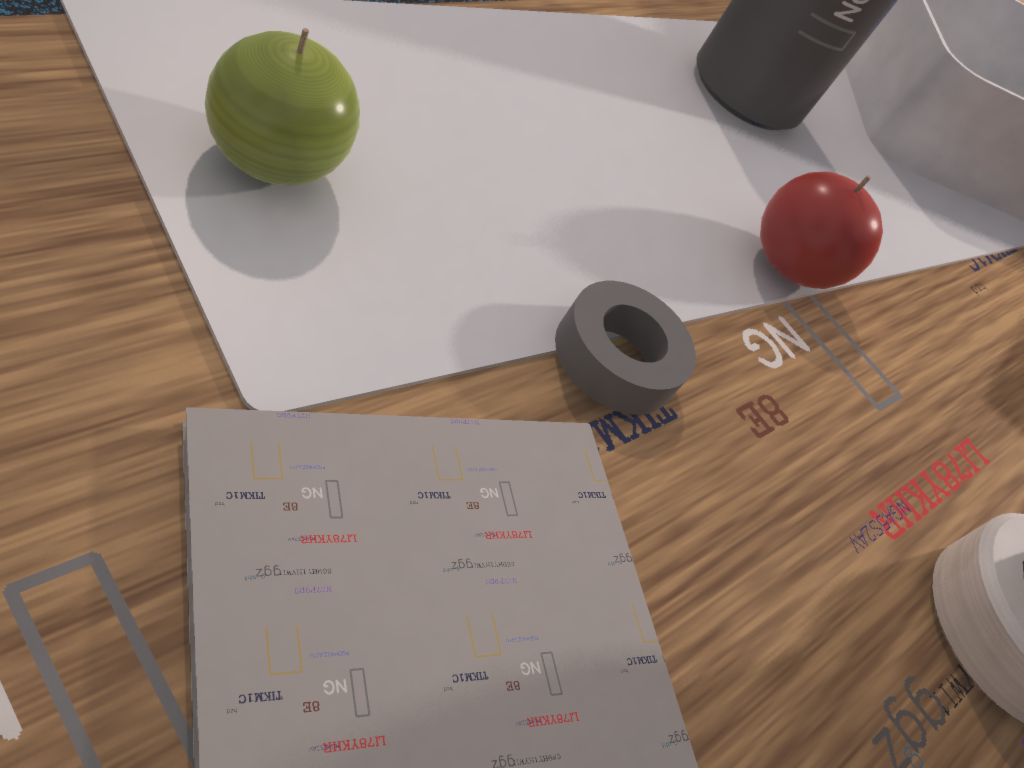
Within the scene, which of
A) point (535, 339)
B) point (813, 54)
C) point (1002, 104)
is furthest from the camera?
point (1002, 104)

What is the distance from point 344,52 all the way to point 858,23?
0.30 meters

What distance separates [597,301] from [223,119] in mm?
170

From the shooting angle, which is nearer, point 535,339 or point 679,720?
point 679,720

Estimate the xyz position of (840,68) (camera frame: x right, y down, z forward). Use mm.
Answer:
(204, -196, 578)

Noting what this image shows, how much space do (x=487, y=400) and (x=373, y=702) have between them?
137 millimetres

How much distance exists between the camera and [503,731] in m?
0.28

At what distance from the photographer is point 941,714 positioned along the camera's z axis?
37.4 cm

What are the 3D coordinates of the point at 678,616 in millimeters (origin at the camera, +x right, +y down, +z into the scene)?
(63, 88, 350)

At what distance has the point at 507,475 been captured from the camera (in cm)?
34.5

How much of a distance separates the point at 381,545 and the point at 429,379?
0.08 m

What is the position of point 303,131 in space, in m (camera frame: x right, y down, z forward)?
(-0.081, -0.098, 0.359)

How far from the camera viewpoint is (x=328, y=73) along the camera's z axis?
365 millimetres

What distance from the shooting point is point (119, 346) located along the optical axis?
12.69 inches

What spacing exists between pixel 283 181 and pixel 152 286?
0.232 ft

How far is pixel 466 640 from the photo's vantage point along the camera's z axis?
298 mm

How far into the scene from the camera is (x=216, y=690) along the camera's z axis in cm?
25.9

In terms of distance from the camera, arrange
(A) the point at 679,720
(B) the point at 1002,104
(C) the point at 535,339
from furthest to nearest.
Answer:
(B) the point at 1002,104 → (C) the point at 535,339 → (A) the point at 679,720

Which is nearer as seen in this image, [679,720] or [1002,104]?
[679,720]

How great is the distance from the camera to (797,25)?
54.8 cm

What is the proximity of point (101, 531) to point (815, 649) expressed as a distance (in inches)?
10.48

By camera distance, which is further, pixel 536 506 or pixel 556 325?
pixel 556 325

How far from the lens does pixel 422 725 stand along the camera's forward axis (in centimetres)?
27.6
